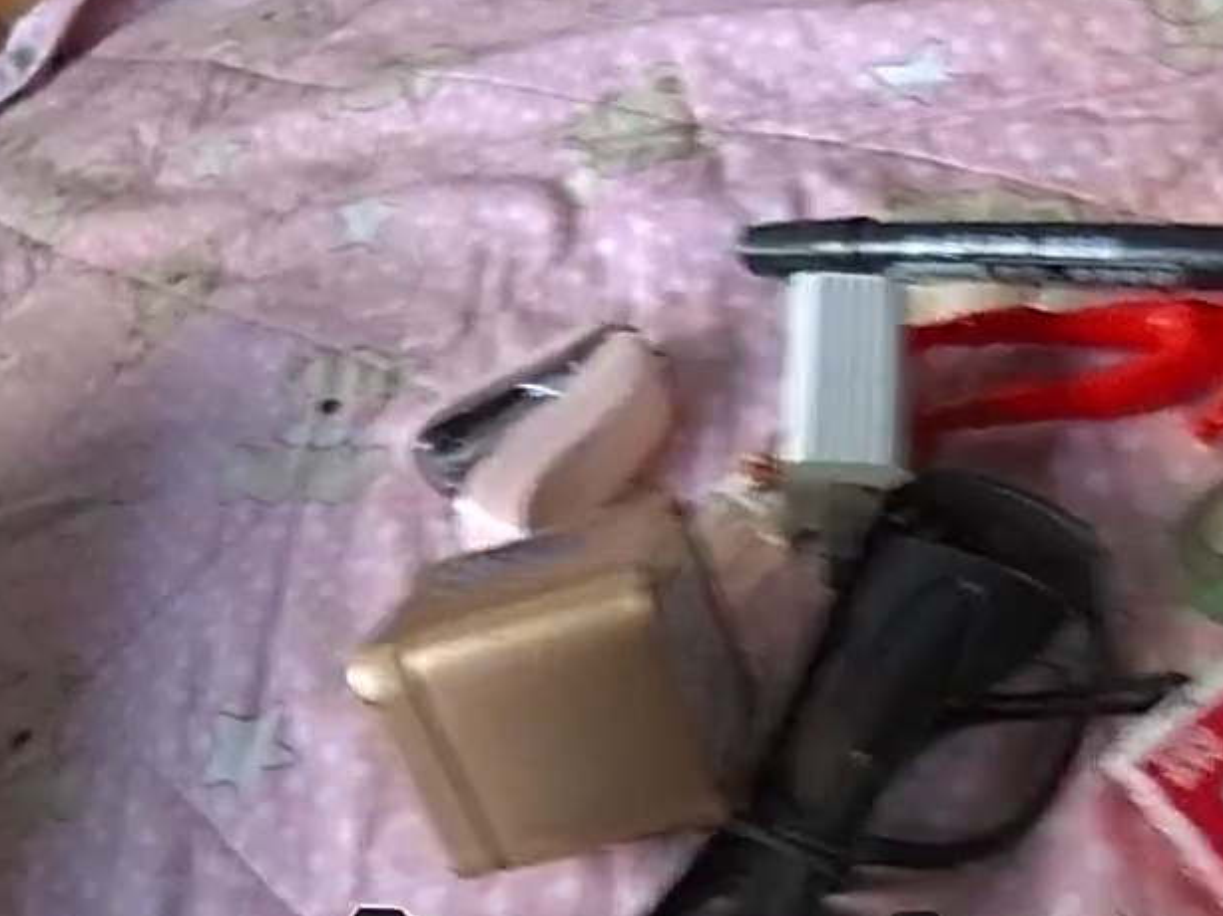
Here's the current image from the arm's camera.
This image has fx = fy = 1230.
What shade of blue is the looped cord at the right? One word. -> Red.
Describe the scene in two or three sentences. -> A cluster of small items lies on a wrinkled pink fabric printed with stars and cartoon figures. A gold box-shaped object sits near the bottom centre, with a pale pink object behind it and a black object to its right. Further back on the right are a white ridged block, a dark pen-like stick and a red cord, and the picture is somewhat blurry.
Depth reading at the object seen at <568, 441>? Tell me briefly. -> I'd estimate 26.6 centimetres.
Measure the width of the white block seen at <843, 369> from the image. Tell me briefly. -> My estimate is 2.3 centimetres.
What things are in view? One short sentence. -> A gold box-shaped object, a pale pink and dark shiny object, a white ridged block, a black pen-like stick, a red cord, a black object with a thin loop, and parts of a red and white item and a green item lie on a patterned fabric.
